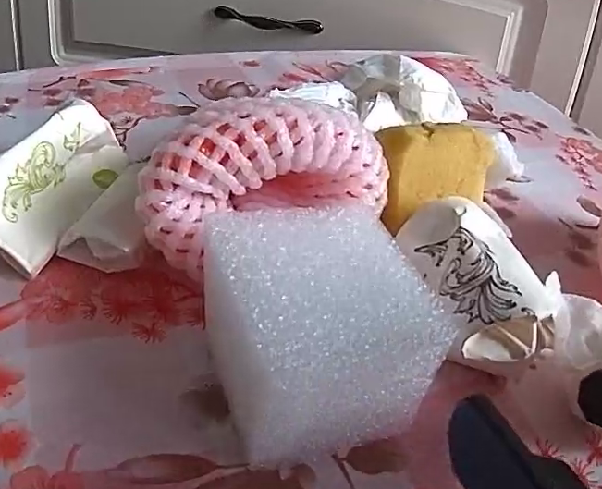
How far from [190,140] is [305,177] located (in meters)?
0.046

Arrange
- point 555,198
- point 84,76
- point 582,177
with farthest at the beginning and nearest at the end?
1. point 84,76
2. point 582,177
3. point 555,198

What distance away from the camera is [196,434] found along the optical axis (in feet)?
0.585

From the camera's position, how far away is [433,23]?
0.592 meters

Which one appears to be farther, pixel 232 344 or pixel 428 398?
pixel 428 398

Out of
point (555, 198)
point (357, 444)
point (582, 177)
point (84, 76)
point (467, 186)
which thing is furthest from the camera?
point (84, 76)

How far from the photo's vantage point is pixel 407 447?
0.186 metres

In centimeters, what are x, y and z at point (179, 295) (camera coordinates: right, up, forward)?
(-4.9, -2.1, 23.0)

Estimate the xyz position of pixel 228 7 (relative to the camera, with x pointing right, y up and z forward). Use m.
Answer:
(-0.080, 0.282, 0.636)

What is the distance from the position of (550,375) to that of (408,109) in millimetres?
164

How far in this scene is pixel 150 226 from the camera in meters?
0.204

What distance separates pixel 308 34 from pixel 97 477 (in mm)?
574

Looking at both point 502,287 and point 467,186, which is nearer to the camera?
point 502,287

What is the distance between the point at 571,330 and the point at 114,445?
0.555ft

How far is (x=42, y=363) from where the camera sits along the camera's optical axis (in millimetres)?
190

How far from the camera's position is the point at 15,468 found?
15.4cm

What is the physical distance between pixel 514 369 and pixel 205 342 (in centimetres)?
11.8

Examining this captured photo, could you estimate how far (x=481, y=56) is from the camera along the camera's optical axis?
598mm

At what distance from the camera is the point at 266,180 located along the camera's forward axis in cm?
21.6

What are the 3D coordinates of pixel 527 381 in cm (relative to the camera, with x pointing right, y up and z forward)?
(9.4, -5.5, 21.7)

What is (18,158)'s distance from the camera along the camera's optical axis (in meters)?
0.222

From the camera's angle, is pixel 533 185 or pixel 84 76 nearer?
pixel 533 185

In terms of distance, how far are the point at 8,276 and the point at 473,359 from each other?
7.40 inches
